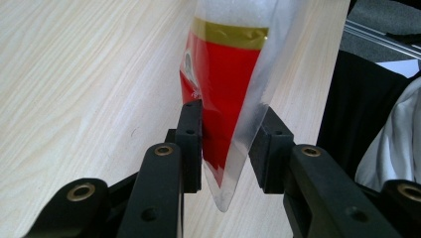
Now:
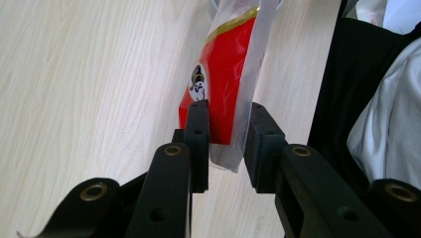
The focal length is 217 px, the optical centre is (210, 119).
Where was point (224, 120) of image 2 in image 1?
moved
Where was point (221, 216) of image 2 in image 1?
out of view
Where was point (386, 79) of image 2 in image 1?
[400, 104]
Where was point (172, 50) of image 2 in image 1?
[155, 21]
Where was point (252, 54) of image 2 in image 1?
moved
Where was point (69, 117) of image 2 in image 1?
out of view
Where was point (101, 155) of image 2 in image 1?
[9, 125]
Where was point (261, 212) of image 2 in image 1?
out of view
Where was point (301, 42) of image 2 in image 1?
[306, 42]
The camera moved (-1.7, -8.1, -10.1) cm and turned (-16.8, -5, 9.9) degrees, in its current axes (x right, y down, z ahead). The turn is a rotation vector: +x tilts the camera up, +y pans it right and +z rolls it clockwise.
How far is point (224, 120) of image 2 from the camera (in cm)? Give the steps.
Match in image 1: it moved, so can't triangulate
Depth by eye ≈ 10.3 cm
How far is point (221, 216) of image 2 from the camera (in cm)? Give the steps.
Match in image 1: out of view, so can't triangulate
Depth by eye ≈ 31.2 cm
